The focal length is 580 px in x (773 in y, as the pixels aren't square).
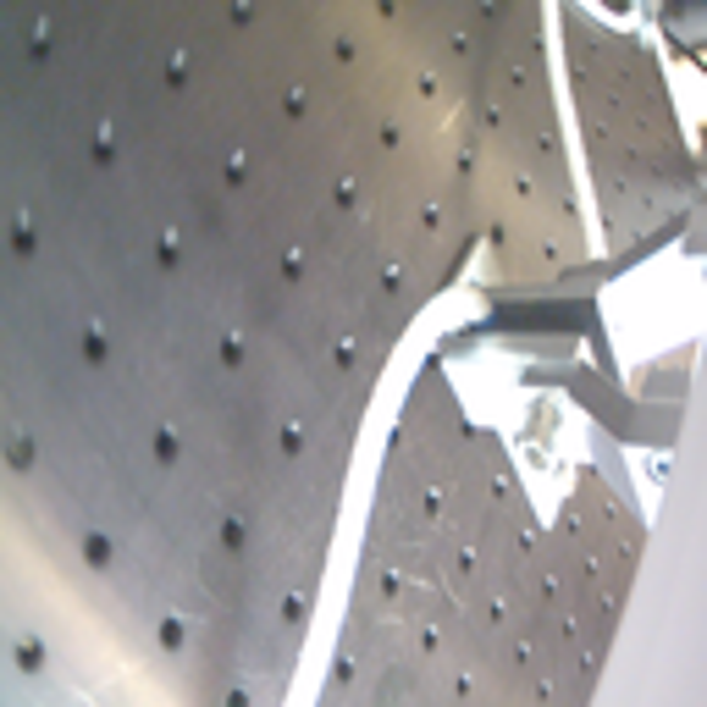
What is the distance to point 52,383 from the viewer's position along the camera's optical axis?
0.117m

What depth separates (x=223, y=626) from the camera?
5.48 inches

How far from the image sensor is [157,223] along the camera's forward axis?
133 mm

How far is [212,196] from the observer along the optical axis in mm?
141

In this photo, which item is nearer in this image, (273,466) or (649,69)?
(273,466)

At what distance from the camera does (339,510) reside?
6.35 inches

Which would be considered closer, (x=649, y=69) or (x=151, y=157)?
(x=151, y=157)

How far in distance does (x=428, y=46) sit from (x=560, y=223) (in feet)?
0.283

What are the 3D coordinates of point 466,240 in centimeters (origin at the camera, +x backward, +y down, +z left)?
(-19.7, -2.9, -4.1)

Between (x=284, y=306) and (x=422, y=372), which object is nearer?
(x=284, y=306)

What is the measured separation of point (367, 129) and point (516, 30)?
9.6 centimetres

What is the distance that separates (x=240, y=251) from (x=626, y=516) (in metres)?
0.222

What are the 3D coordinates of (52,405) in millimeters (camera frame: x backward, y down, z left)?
(-117, 9, 65)

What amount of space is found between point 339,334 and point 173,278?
0.163 feet

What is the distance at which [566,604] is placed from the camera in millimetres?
230

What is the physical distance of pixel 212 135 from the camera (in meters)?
0.142

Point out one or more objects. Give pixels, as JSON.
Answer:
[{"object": "cable", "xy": [389, 417]}]

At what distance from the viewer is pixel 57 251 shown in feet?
0.387
